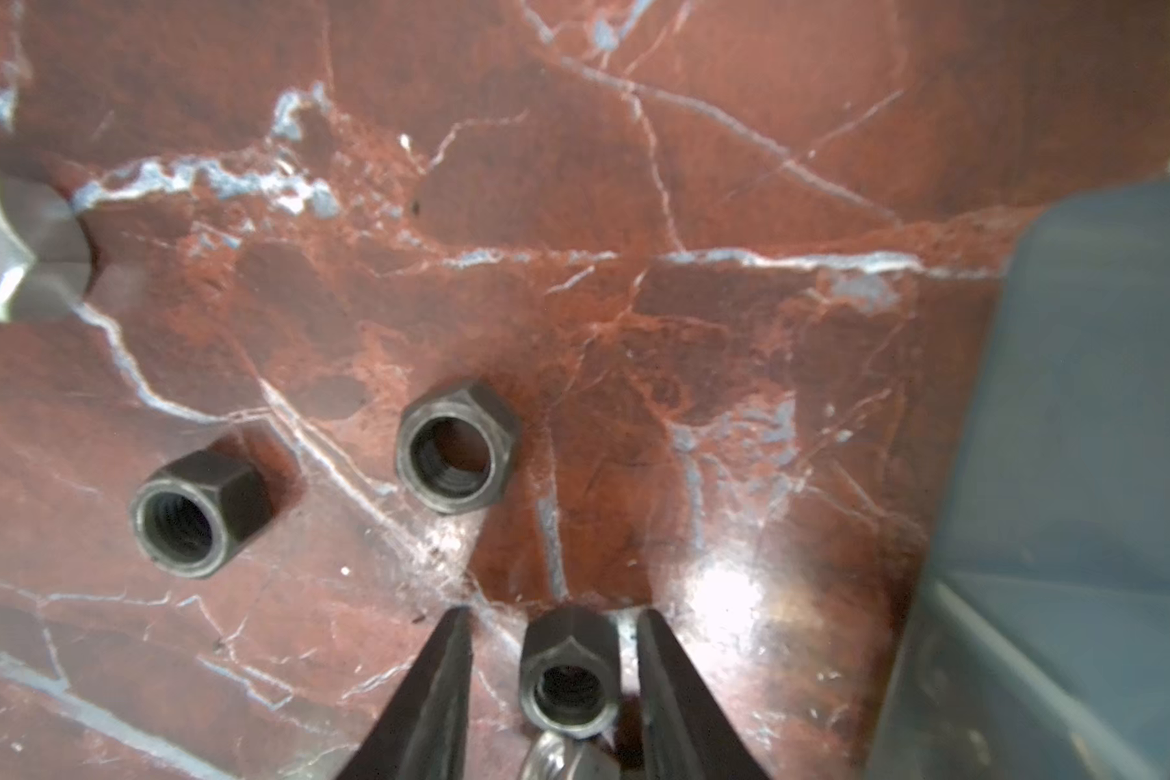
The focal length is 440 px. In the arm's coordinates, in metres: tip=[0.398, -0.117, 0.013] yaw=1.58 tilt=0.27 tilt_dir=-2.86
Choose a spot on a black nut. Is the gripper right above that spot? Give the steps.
Black nut: at (568, 681)
Going straight down, the gripper lands at: (555, 642)
Error right in the picture ≈ 0.003 m
Error up in the picture ≈ -0.009 m
Picture right, in the arm's axes = (cos(yaw), sin(yaw)) = (cos(1.58), sin(1.58)) = (-0.009, 1.000)
Picture up, in the arm's axes = (-sin(yaw), cos(yaw)) = (-1.000, -0.009)
Move = error right · picture right + error up · picture up = 0.003 · (-0.009, 1.000) + (-0.009) · (-1.000, -0.009) = (0.009, 0.003) m
New position = tip + move = (0.398, -0.117) + (0.009, 0.003) = (0.407, -0.114) m
Length of the move = √(0.009² + 0.003²) = 0.009 m
Lined up (within 0.02 m)? 0.009 < 0.02, so yes
